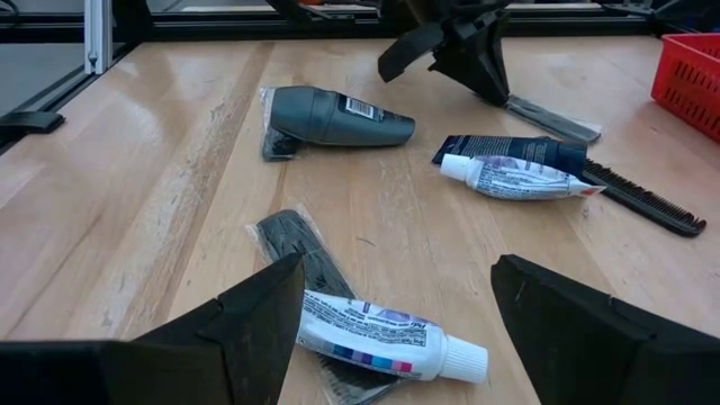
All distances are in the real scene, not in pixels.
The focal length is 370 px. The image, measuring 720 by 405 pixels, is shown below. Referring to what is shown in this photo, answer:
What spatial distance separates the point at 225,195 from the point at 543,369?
0.737 ft

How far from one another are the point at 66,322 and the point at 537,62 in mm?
500

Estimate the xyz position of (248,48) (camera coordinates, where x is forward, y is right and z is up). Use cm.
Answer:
(48.1, -15.2, 20.7)

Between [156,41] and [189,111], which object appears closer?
[189,111]

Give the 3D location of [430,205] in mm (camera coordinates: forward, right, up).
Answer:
(249, 45, 1)

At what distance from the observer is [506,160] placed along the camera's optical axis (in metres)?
0.244

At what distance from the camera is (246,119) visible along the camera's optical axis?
33.6 centimetres

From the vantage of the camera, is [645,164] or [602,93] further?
[602,93]

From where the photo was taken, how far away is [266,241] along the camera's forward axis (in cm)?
22.2

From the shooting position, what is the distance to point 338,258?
0.213m

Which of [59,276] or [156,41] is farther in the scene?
[156,41]

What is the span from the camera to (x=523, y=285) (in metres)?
0.089

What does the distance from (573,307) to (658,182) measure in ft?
0.868

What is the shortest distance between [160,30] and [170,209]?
379 millimetres

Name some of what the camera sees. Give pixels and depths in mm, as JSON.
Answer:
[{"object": "toothpaste tube", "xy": [383, 334], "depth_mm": 154}, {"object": "dark grey bottle", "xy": [332, 118], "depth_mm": 271}]

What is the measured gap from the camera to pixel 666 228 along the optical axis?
0.232 m

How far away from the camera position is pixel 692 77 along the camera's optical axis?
0.315 meters

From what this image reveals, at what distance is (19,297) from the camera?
7.56 inches
